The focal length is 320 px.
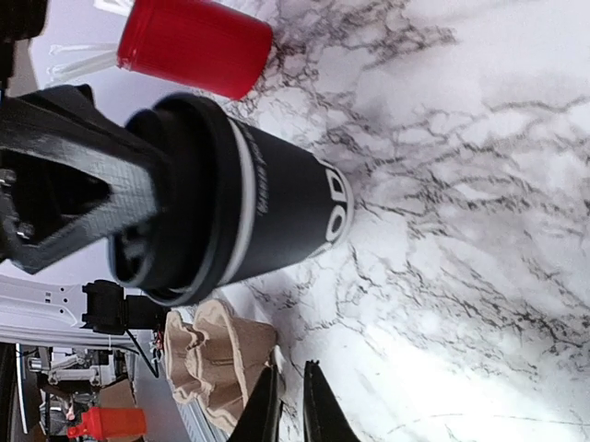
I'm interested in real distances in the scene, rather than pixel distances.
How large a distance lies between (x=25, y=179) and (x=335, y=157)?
0.178m

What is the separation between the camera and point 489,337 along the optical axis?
110 mm

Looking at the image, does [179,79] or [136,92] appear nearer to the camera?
[179,79]

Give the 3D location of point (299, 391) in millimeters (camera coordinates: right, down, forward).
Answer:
(9, 124, 205)

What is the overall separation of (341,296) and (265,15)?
347mm

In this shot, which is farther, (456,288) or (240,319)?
(240,319)

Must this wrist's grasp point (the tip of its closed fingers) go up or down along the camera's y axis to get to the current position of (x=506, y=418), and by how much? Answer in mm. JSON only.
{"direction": "down", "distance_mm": 33}

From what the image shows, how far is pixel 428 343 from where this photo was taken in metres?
0.135

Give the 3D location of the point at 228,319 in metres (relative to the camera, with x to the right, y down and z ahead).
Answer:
(-0.039, 0.067, 0.200)

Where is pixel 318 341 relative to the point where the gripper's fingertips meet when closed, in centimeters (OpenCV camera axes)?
(1.9, 2.9, 10.4)

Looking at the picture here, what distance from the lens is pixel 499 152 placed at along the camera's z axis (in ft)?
0.386

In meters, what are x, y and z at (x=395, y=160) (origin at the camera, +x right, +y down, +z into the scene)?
(0.060, -0.032, 0.167)

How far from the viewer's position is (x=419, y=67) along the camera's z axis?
6.16 inches

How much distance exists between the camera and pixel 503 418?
3.71 inches

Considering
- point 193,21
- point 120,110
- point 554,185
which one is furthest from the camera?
point 120,110

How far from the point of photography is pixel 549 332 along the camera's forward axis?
0.291ft

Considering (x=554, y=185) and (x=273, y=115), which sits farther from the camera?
(x=273, y=115)

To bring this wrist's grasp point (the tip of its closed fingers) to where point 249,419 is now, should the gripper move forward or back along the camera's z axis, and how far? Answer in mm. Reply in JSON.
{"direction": "back", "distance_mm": 29}

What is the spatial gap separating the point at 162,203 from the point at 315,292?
14.6cm

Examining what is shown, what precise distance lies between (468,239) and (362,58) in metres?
0.141

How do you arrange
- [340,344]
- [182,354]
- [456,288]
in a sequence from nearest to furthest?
1. [456,288]
2. [340,344]
3. [182,354]

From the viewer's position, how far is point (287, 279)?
23.5 cm

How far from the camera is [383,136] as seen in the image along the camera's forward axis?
17.5 cm

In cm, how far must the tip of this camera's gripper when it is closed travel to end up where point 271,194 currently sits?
6.9

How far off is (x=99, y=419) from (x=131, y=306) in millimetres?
415

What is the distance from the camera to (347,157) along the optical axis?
19.9cm

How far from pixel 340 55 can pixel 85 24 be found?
567 mm
